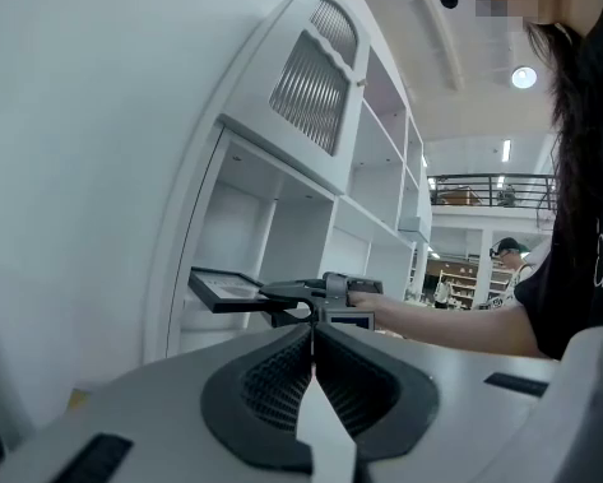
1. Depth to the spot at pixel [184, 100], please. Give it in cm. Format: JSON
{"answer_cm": 24.5}
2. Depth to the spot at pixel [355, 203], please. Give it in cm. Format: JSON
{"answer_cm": 49.3}
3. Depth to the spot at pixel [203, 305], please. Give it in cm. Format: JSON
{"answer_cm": 26.6}
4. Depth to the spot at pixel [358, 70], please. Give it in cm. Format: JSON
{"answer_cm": 43.1}
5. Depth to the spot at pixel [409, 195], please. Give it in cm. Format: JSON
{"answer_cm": 96.2}
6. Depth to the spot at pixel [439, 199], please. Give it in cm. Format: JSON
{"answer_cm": 410.5}
